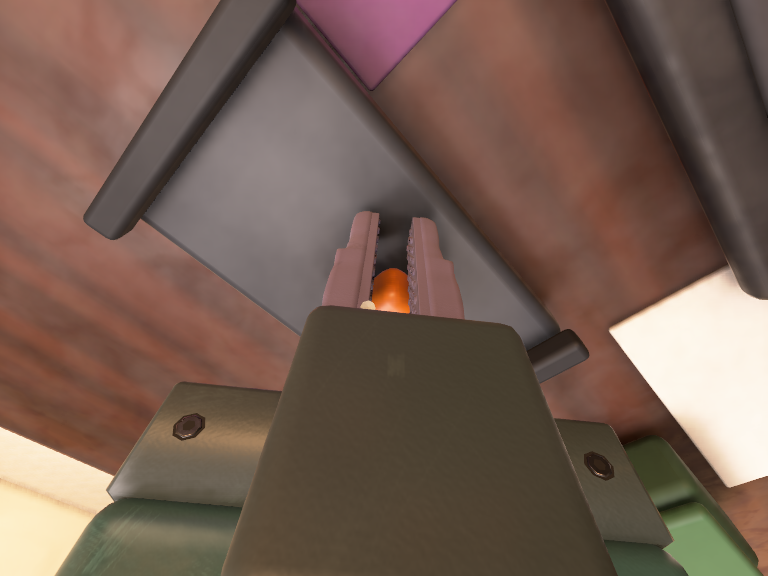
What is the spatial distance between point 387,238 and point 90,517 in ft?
9.08

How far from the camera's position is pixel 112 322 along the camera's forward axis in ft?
0.81

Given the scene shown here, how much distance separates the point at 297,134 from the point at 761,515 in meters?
0.57

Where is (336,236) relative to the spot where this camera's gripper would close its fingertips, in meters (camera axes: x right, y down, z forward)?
(-0.028, 0.002, 0.006)

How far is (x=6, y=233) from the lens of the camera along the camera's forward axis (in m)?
0.21

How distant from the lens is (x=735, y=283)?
8.45 inches

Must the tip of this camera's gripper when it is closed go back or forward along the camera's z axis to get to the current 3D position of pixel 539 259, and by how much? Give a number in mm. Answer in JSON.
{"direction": "forward", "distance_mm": 48}

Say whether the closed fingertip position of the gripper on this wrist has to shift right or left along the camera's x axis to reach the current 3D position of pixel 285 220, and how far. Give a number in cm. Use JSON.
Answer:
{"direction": "left", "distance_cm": 5.2}

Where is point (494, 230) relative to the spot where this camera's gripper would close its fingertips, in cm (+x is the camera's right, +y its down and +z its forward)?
(5.9, -0.7, 3.8)

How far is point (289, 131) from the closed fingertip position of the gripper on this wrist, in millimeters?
62

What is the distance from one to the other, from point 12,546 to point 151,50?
8.760ft

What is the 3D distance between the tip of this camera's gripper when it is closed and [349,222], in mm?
22

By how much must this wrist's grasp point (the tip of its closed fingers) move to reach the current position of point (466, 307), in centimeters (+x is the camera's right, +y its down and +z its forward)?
(4.1, 3.8, 2.7)

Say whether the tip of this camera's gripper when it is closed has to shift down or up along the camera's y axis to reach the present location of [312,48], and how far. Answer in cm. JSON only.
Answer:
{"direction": "up", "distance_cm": 6.3}

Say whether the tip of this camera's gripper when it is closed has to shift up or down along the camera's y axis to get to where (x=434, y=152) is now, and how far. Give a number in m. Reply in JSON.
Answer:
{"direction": "up", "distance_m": 0.043}

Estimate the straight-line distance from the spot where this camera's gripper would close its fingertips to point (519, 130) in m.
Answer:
0.08

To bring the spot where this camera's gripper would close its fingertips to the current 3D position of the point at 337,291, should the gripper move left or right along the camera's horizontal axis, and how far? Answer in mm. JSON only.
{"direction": "left", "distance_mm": 19}

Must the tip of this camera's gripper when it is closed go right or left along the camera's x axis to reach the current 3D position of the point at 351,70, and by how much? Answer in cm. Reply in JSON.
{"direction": "left", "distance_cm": 2.0}

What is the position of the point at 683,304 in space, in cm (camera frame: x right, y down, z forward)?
(19.0, 1.0, 22.4)

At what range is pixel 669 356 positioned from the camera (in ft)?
0.81
